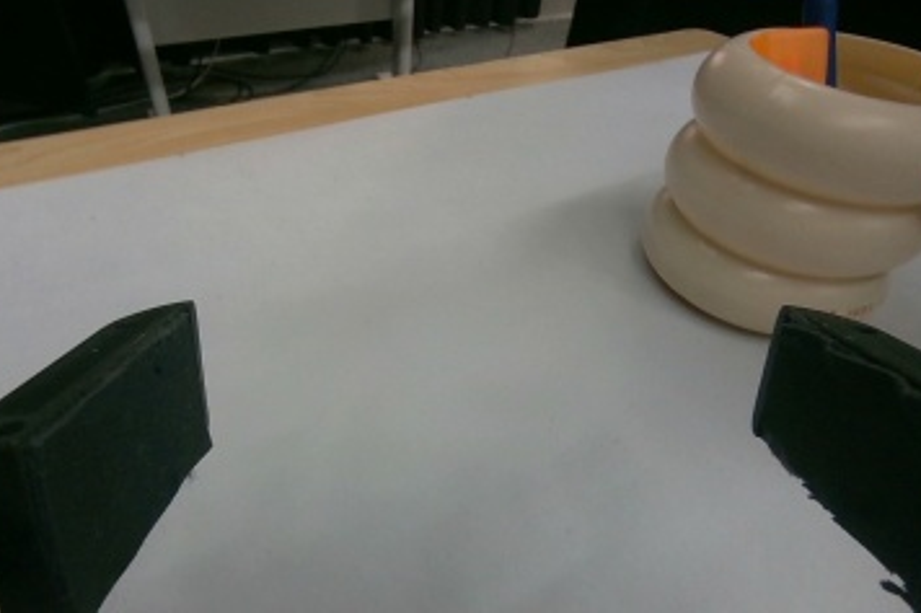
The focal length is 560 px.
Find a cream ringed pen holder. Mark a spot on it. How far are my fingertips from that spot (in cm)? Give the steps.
Where the fingertips would meet: at (474, 340), depth ~ 11.4 cm
Cream ringed pen holder: at (813, 166), depth ~ 18.8 cm
Forward = object depth - fingertip depth = 18.8 - 11.4 = 7.4 cm
Right of the fingertips ~ 12.1 cm
Down from the fingertips ~ -5.4 cm
Straight-line distance = sqrt(forward**2 + right**2 + down**2) = sqrt(7.4**2 + 12.1**2 + (-5.4)**2) = 15.2 cm
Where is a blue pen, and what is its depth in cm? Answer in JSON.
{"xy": [816, 19], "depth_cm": 22.3}
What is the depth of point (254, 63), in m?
2.03
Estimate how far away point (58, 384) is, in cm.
6.6
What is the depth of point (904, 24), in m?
0.90
